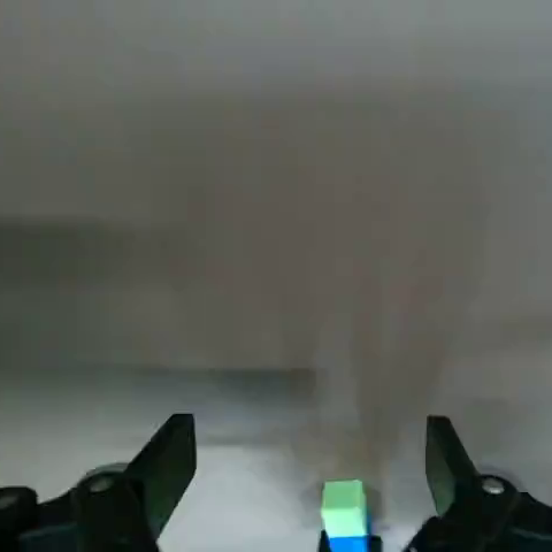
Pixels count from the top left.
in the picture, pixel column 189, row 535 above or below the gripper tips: below
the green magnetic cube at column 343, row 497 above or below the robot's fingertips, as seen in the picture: below
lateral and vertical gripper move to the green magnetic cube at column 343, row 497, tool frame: 0.01 m right, 0.05 m down
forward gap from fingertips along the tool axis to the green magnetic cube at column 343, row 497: 0.03 m
